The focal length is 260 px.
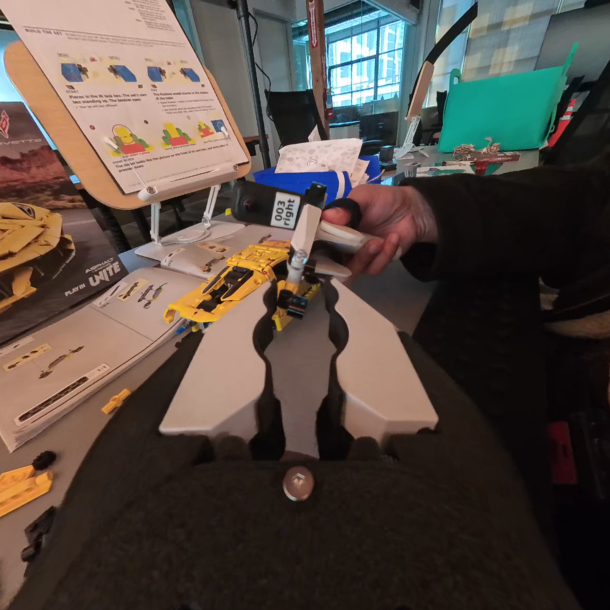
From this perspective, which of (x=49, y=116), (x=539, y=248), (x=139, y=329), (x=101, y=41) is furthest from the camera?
(x=101, y=41)

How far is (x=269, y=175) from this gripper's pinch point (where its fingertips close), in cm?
61.6

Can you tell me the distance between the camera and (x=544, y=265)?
0.927 feet

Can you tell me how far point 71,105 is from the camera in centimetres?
38.1

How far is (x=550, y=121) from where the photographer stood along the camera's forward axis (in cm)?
102.8

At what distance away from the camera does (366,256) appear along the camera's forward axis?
261 millimetres

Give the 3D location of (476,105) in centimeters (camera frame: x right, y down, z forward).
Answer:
(72.4, -84.3, 108.3)

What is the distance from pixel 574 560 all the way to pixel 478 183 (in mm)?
299

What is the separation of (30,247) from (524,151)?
1587mm

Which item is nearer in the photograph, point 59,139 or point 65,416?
point 65,416

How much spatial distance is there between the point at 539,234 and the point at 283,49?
21.772 ft

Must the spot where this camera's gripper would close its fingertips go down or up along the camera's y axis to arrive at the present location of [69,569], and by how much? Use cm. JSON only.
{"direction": "down", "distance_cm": 5.7}

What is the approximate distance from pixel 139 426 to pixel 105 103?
56.8 cm

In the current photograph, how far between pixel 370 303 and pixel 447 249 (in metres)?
0.106

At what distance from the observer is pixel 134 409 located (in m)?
0.067

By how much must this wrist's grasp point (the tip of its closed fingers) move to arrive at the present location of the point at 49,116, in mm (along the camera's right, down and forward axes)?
(-364, -254, 212)

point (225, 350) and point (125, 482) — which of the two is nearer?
point (125, 482)

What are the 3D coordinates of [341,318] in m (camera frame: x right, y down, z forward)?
(0.015, 0.006, 0.102)

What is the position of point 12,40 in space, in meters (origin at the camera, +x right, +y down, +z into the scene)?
(-2.857, -2.584, 2.500)

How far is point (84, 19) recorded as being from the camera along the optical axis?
0.403 meters

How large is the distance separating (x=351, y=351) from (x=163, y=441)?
0.058 m

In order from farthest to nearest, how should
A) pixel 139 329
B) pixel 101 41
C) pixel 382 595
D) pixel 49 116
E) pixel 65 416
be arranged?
pixel 101 41
pixel 49 116
pixel 139 329
pixel 65 416
pixel 382 595

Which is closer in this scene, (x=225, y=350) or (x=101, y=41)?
(x=225, y=350)

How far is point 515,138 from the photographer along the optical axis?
1062 millimetres

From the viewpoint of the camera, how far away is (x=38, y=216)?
14.26 inches

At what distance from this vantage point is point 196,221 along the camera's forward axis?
2.613 m

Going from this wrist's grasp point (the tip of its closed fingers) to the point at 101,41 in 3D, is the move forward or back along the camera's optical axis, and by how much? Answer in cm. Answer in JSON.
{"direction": "forward", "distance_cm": 26.1}
